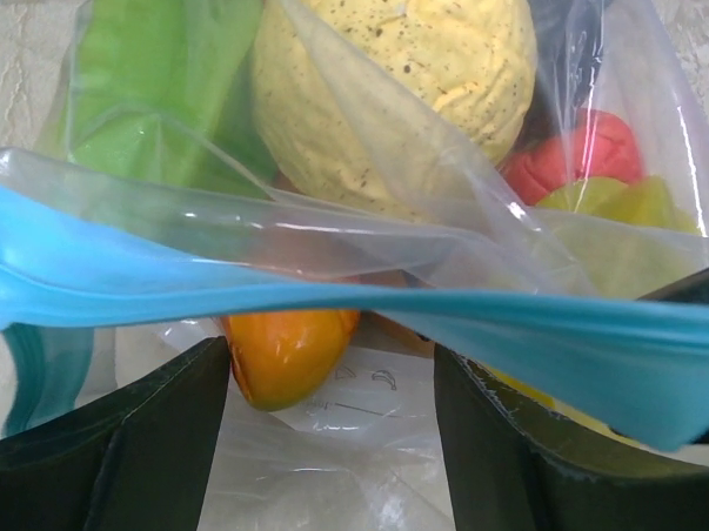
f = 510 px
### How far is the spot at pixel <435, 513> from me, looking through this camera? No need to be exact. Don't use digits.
Twenty centimetres.

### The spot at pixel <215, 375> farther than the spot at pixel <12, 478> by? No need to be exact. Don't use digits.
Eight centimetres.

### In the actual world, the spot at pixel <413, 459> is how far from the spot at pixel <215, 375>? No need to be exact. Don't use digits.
Eleven centimetres.

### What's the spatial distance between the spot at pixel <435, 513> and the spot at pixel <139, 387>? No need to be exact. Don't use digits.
Fifteen centimetres.

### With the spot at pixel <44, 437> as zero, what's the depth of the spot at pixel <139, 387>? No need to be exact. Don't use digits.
Three centimetres.

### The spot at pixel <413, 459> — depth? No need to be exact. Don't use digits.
Twenty-one centimetres.

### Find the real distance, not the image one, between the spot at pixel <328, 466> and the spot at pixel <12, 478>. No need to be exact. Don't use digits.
Fifteen centimetres.

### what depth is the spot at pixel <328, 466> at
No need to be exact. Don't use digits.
Nineteen centimetres.

